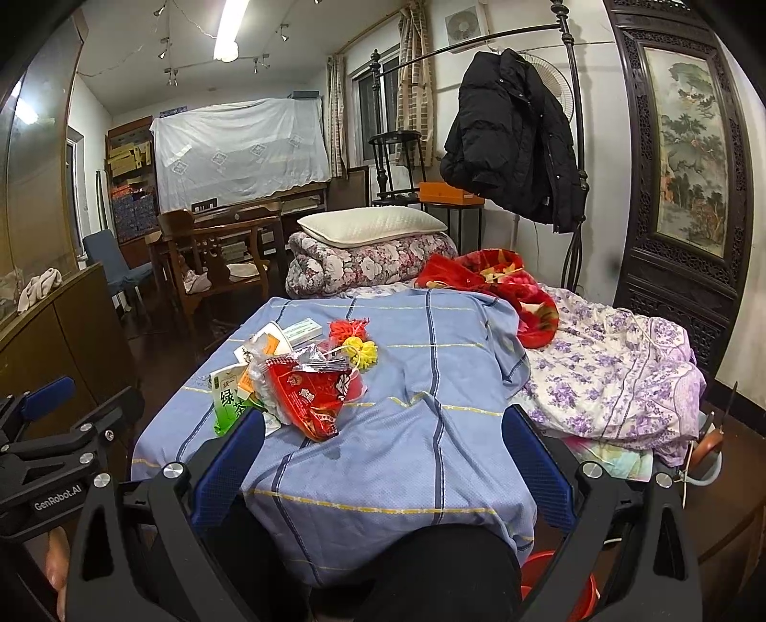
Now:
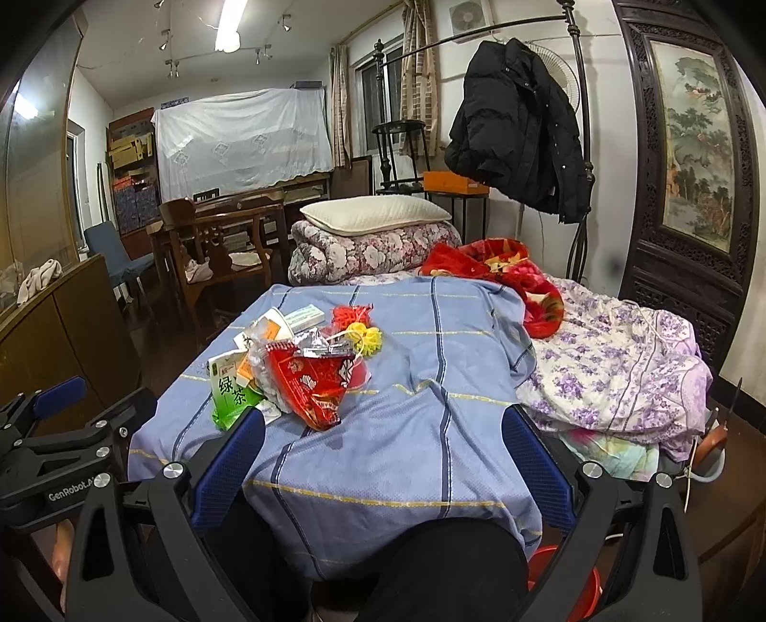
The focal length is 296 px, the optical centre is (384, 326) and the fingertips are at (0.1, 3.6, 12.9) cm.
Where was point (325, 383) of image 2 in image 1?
[323, 397]
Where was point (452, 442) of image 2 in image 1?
[445, 452]
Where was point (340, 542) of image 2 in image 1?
[337, 549]
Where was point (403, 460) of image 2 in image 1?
[397, 469]
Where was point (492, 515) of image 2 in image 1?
[484, 521]
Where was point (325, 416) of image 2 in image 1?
[323, 427]
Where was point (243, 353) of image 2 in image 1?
[244, 367]
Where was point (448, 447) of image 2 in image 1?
[441, 457]
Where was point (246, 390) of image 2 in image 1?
[247, 403]
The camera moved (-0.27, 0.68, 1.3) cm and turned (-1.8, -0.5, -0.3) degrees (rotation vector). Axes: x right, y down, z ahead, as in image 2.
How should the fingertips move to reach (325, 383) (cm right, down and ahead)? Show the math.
In image 1: (323, 397)
Lens distortion: small
Corrected for the turn = (323, 397) rotated by (1.8, 0.5, 0.3) degrees = (326, 387)
Shift in y = 387 - 383 = 4 px, too small to triangulate
Depth by eye ≈ 29.8 cm
Right of the camera ≈ -6.1 cm
Down from the camera ≈ 6.0 cm
Offset = (right, down, depth) - fingertips = (-6.1, 6.0, 29.8) - (0.1, 3.6, 12.9) = (-6.2, 2.4, 16.9) cm
Between the fingers? no
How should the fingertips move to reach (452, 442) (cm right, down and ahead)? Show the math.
In image 1: (445, 452)
Lens distortion: small
Corrected for the turn = (445, 452) rotated by (1.8, 0.5, 0.3) degrees = (446, 442)
Shift in x = 446 - 452 = -6 px, too small to triangulate
Depth by eye ≈ 27.7 cm
Right of the camera ≈ 6.9 cm
Down from the camera ≈ 11.8 cm
Offset = (right, down, depth) - fingertips = (6.9, 11.8, 27.7) - (0.1, 3.6, 12.9) = (6.8, 8.2, 14.8) cm
Between the fingers? no
